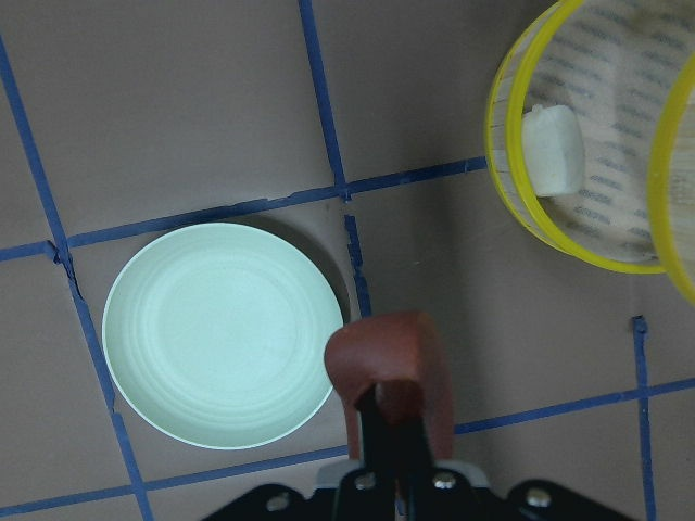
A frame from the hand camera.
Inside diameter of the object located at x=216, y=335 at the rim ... 18.7 centimeters
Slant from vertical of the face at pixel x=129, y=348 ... 59°
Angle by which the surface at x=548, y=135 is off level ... 34°
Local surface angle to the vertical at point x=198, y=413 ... 65°
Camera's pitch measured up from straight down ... 12°
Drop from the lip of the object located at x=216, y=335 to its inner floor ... 2.0 centimeters
